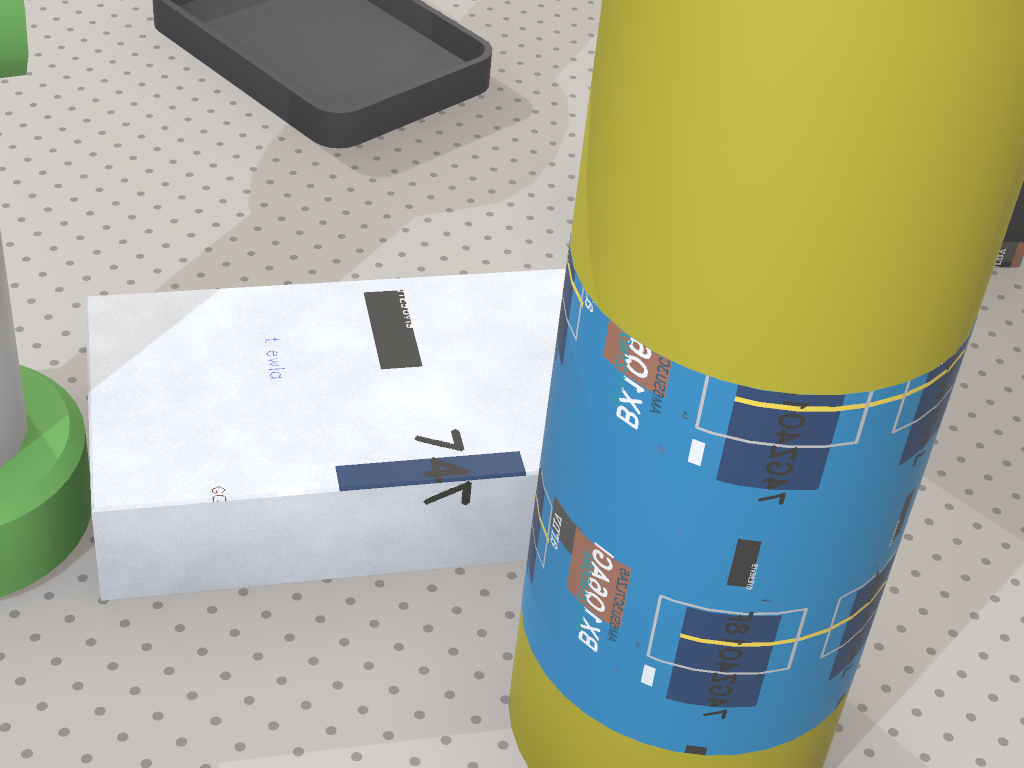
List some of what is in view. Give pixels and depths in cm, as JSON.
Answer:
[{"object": "box", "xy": [316, 428], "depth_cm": 47.9}]

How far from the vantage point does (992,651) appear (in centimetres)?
48.6

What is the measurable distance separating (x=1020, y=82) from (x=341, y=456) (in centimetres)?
23.8

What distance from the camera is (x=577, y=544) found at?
1.242 feet

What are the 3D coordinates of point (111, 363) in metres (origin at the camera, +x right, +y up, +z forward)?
(-0.118, 0.006, 0.492)

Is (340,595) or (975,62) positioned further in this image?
(340,595)

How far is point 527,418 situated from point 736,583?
141 mm

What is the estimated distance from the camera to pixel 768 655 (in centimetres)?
37.6

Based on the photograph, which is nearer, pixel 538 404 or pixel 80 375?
pixel 538 404

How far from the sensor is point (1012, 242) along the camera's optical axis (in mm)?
626

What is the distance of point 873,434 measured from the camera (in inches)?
13.25

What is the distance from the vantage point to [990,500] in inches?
21.05

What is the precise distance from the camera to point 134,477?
457 mm

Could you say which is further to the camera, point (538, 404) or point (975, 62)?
point (538, 404)

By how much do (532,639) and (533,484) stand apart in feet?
0.224

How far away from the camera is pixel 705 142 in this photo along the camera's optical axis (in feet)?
0.974

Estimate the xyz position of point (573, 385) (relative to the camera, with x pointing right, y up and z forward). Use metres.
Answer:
(0.013, 0.000, 0.359)

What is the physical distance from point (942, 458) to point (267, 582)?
0.739ft
